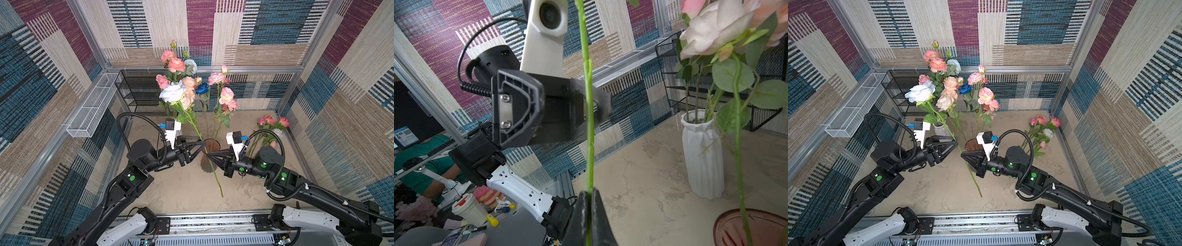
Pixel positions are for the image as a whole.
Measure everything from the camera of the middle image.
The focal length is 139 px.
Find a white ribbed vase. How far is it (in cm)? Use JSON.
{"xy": [701, 153], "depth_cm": 33.9}
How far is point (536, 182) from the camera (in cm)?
74.6
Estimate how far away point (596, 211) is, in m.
0.073
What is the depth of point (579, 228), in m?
0.063
